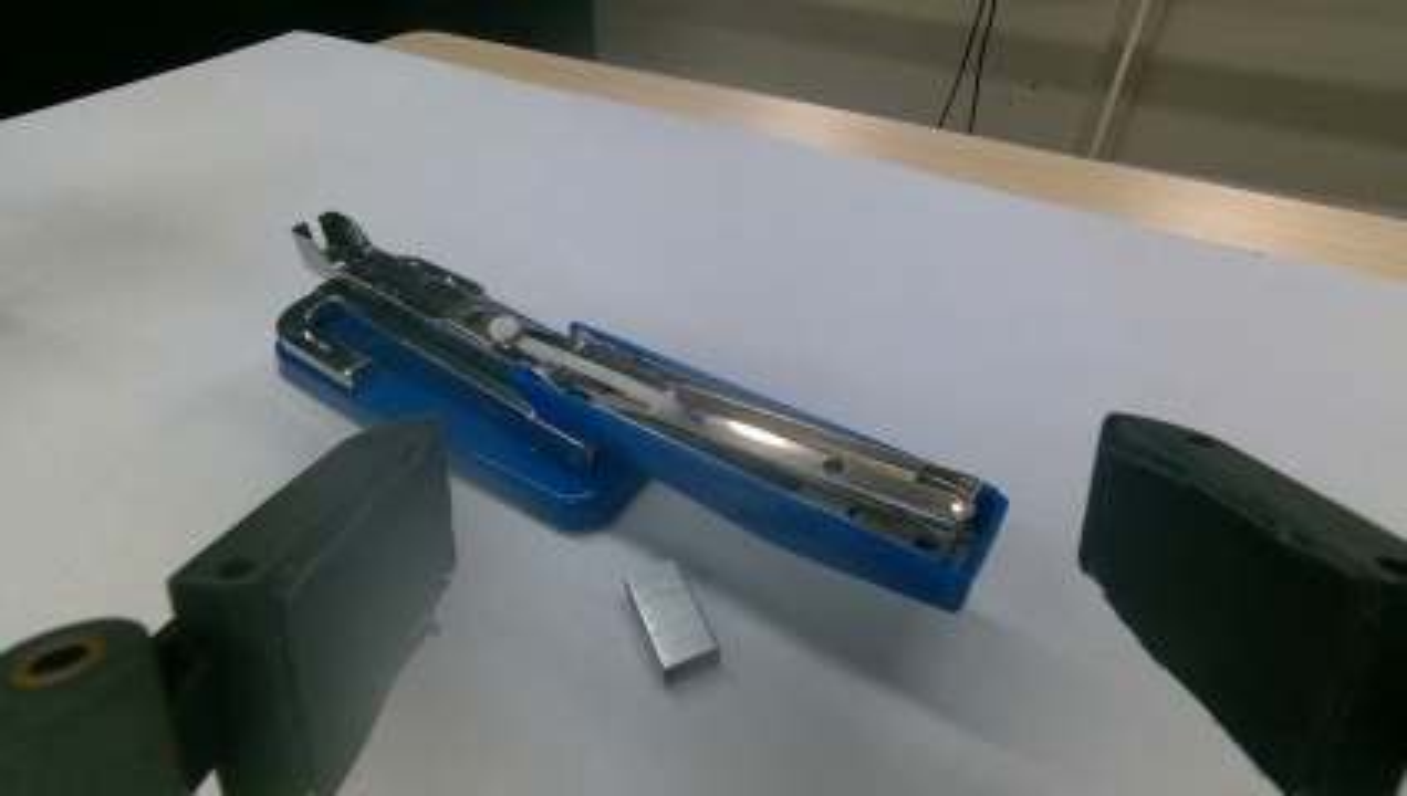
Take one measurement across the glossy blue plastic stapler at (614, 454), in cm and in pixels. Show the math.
Physical size ≈ 4.5 cm
Endpoints: (584, 528), (655, 356)
Apparent size = √((655 − 584)² + (528 − 356)²) = 186 px
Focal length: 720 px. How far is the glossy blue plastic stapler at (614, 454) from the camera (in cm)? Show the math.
Distance from the camera = focal length × physical size ÷ apparent size = 720 × 4.5 ÷ 186 = 17.4 cm
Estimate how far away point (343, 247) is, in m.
0.214
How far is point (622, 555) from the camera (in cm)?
17.1
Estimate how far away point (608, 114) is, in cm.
37.5
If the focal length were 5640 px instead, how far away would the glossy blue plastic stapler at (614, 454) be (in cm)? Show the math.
Distance from the camera = focal length × physical size ÷ apparent size = 5640 × 4.5 ÷ 186 = 136.5 cm
